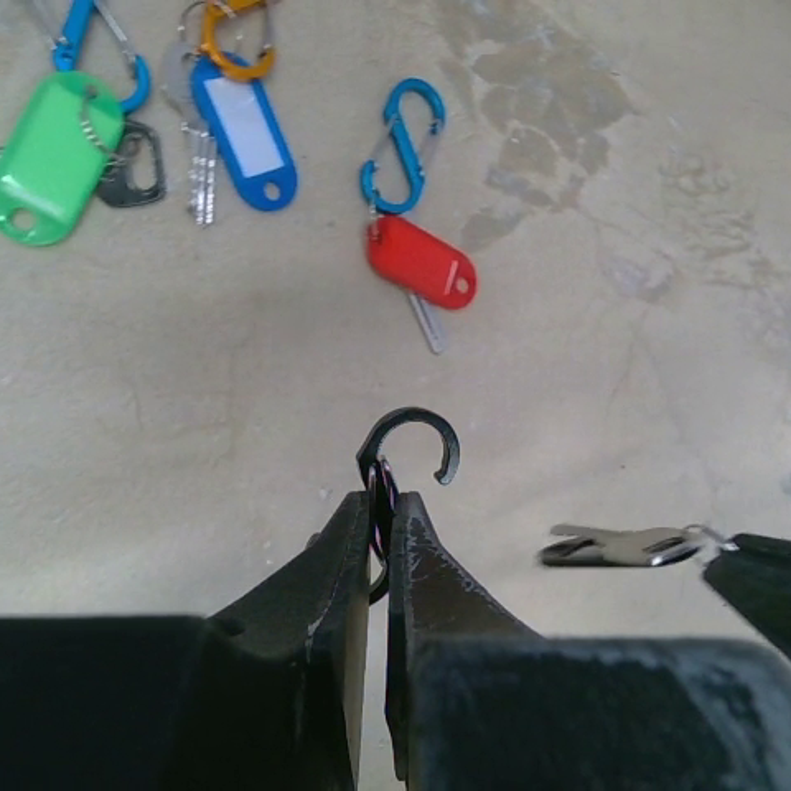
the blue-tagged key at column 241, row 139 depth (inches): 8
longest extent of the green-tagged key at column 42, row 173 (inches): 2
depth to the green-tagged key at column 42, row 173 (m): 0.17
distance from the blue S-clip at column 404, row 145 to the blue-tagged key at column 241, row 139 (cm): 6
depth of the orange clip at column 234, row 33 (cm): 20
